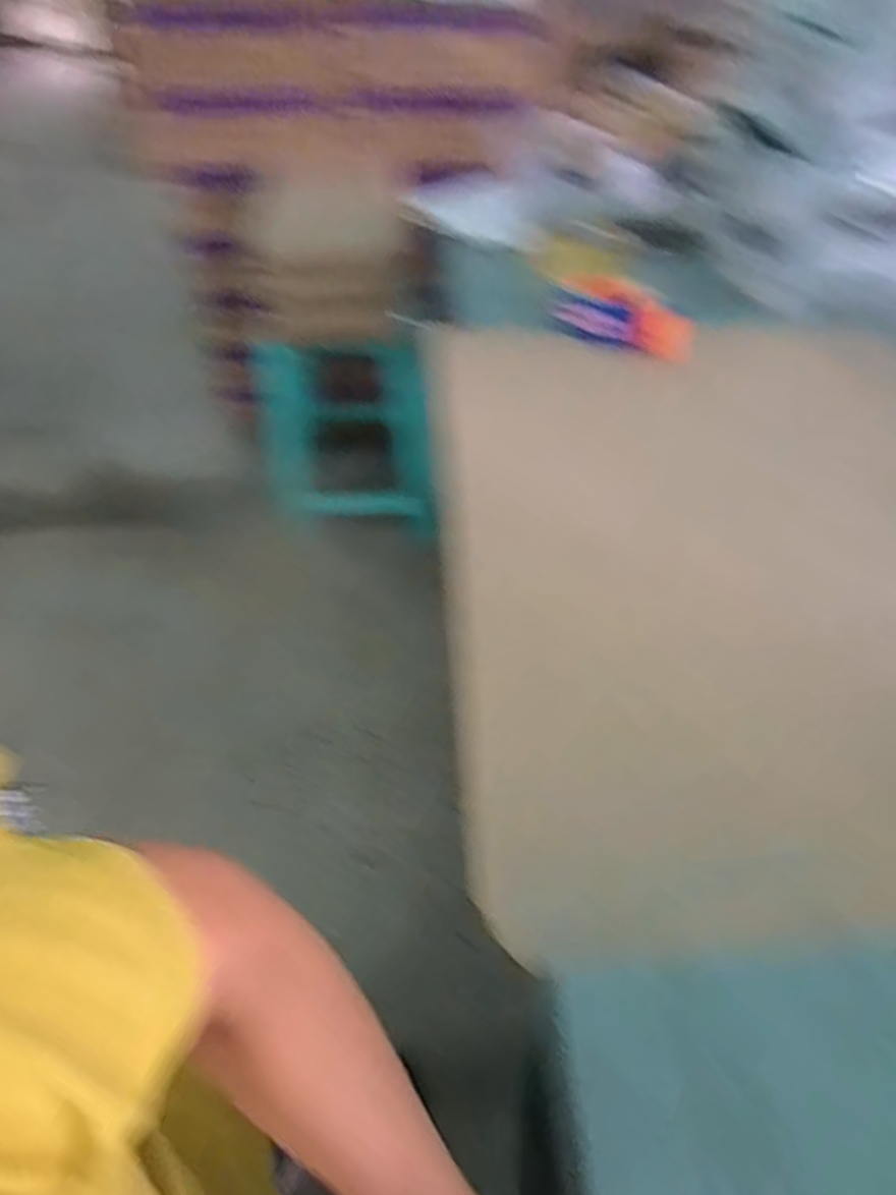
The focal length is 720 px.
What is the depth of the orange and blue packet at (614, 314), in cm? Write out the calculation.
Edges: (556, 298), (695, 333)
True size ~ 18.4 cm
Apparent size = sqrt((695 - 556)**2 + (333 - 298)**2) = 143 px
Distance = focal length * true size / apparent size = 720 * 18.4 / 143 = 92.6 cm
